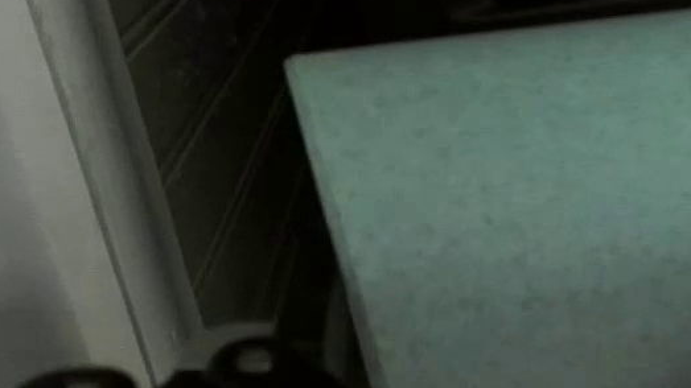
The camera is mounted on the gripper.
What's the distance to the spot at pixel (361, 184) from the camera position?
13.6 centimeters

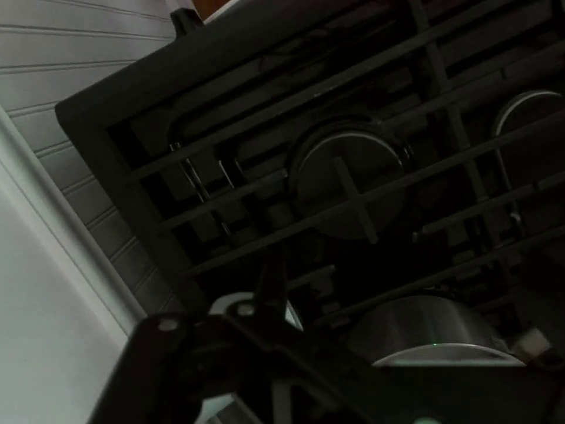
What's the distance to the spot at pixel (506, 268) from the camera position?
38.9 centimeters

